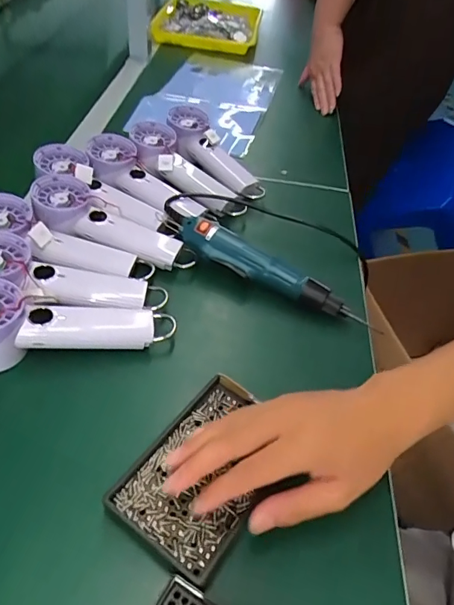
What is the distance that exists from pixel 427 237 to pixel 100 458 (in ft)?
5.270

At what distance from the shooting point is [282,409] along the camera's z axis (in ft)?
1.040

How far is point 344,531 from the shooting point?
33.0cm

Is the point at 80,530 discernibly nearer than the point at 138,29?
Yes

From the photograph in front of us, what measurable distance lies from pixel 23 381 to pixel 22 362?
0.058 feet

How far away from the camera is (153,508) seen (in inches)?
12.79

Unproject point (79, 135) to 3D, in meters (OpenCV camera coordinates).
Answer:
(-0.360, -0.408, 1.091)

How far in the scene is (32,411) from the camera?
0.409m

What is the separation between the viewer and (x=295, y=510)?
0.297m

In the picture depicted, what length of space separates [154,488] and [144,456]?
0.025 metres

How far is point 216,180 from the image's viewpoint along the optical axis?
616 millimetres

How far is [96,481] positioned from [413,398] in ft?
0.939

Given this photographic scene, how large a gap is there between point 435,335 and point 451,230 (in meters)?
0.568

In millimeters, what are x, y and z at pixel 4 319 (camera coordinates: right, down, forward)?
(-192, 15, 386)

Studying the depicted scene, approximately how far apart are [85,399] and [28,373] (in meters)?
0.056

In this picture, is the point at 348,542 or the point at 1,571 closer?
the point at 348,542

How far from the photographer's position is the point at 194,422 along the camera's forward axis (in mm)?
374

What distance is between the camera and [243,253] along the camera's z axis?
1.617ft

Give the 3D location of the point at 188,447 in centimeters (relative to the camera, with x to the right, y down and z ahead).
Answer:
(-2.7, 10.3, 31.7)

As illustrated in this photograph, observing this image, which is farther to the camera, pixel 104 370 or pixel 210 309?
pixel 210 309

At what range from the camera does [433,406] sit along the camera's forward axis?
349 mm

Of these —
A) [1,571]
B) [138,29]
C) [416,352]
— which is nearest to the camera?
[1,571]

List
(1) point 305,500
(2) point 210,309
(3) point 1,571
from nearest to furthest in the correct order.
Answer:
(1) point 305,500
(3) point 1,571
(2) point 210,309
